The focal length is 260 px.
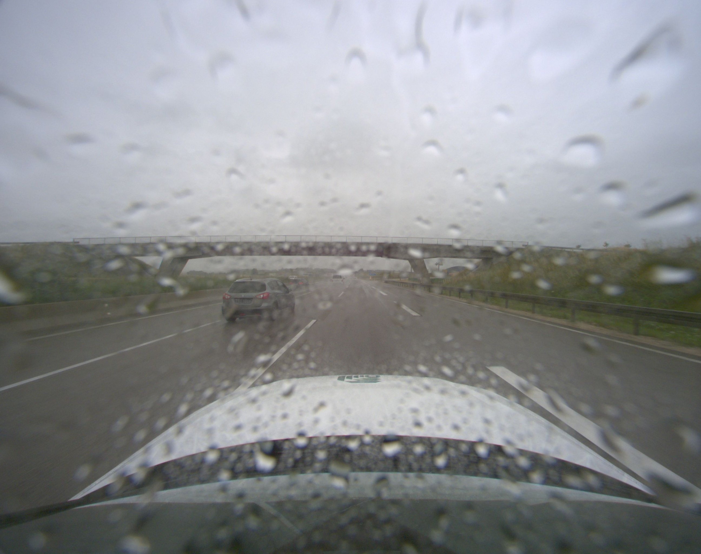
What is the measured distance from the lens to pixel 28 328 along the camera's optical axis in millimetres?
7823

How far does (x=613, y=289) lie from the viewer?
11920mm

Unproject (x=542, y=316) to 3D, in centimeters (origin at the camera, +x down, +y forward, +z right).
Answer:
(152, 974, 695)

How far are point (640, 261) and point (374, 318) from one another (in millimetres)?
12838

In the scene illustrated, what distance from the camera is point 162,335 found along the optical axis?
6407 mm

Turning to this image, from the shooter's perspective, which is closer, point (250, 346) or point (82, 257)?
point (250, 346)

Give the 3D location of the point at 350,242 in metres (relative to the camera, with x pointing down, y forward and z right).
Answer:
(-6.11, 48.76, -0.96)

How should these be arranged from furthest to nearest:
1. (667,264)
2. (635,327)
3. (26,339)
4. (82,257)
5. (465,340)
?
(82,257) > (667,264) > (635,327) > (26,339) > (465,340)

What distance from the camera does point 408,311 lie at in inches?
448

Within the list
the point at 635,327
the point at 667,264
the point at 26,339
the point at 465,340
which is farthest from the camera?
the point at 667,264

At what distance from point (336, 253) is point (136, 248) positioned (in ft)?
110

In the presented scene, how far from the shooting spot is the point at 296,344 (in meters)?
5.98

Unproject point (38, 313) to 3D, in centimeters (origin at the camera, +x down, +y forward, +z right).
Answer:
(119, 825, -997)

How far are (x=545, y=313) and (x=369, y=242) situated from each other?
108ft

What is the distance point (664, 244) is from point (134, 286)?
84.3 ft

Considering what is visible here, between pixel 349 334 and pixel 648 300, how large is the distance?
1176cm

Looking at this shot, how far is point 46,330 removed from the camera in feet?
27.3

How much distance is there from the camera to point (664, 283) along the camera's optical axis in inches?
398

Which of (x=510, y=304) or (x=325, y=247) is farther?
(x=325, y=247)

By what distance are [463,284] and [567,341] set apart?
23.3 meters

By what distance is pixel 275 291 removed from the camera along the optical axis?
31.4 ft

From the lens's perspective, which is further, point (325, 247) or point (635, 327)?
point (325, 247)

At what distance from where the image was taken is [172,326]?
21.7 feet
